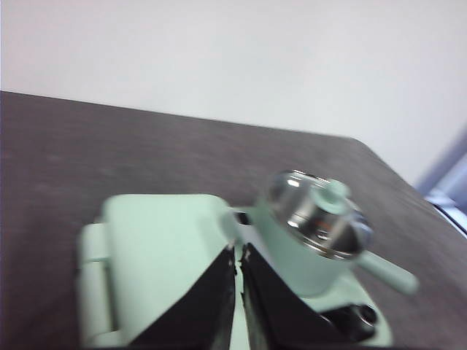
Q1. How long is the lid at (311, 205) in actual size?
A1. About 149 mm, I think.

